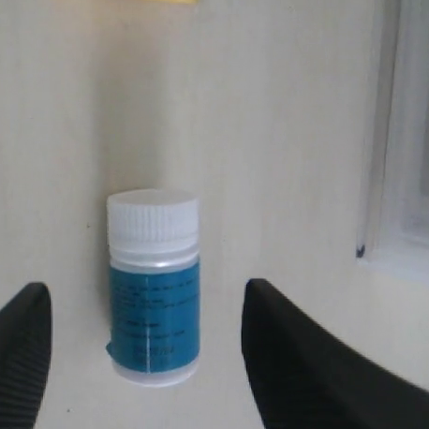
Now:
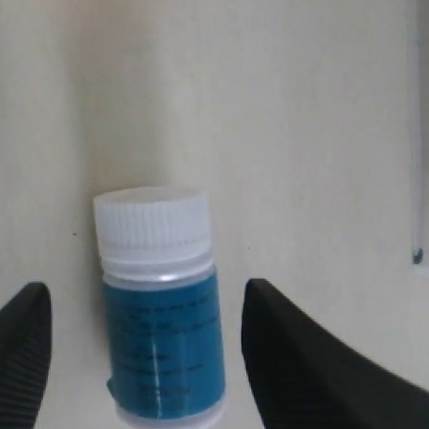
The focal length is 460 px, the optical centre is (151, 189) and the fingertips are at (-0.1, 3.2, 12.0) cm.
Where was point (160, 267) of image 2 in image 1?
[158, 255]
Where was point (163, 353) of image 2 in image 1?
[155, 322]
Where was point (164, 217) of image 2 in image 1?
[165, 217]
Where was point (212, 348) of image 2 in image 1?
[192, 319]
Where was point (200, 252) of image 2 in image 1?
[190, 244]
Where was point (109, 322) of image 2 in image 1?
[112, 297]
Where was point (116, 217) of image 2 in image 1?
[126, 215]
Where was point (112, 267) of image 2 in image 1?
[119, 254]
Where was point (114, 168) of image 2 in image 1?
[123, 171]
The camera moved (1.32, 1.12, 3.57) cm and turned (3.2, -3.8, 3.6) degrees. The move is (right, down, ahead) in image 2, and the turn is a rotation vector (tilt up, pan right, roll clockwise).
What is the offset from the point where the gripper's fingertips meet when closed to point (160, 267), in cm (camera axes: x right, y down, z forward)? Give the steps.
Same point in image 1: (158, 255)
Lens distortion: small
Without the rotation = (158, 255) rotated by (-3.2, 3.8, -3.6) degrees = (194, 280)
Parallax in x = 194 − 160 = 34 px
Pixels from centre = 194 − 151 = 43 px
Depth = (focal length × move right − pixels from centre × move ahead) / parallax = (460 × 1.32 − 43 × 3.57) / 34 = (607.2 − 153.51) / 34 = 453.69 / 34 = 13.3 cm
Right of the camera = (x − centre x) × depth / focal length = (160 − 151) × 13.3 / 460 = 0.3 cm
Down from the camera = (y − centre y) × depth / focal length = (267 − 189) × 13.3 / 460 = 2.3 cm
From the fingertips = (right, down, depth) − fingertips = (0.3, 2.3, 13.3) − (-0.1, 3.2, 12.0) = (0.4, -0.9, 1.3) cm
Between the fingers? no
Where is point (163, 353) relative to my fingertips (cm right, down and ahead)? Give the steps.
Same point in image 1: (155, 322)
Lens distortion: small
Without the rotation = (155, 322) rotated by (-3.2, 3.8, -3.6) degrees = (195, 349)
Parallax in x = 195 − 163 = 32 px
Pixels from centre = 195 − 151 = 44 px
Depth = (focal length × move right − pixels from centre × move ahead) / parallax = (460 × 1.32 − 44 × 3.57) / 32 = (607.2 − 157.08) / 32 = 450.12 / 32 = 14.1 cm
Right of the camera = (x − centre x) × depth / focal length = (163 − 151) × 14.1 / 460 = 0.4 cm
Down from the camera = (y − centre y) × depth / focal length = (353 − 189) × 14.1 / 460 = 5.0 cm
From the fingertips = (right, down, depth) − fingertips = (0.4, 5.0, 14.1) − (-0.1, 3.2, 12.0) = (0.5, 1.8, 2.1) cm
Between the fingers? no
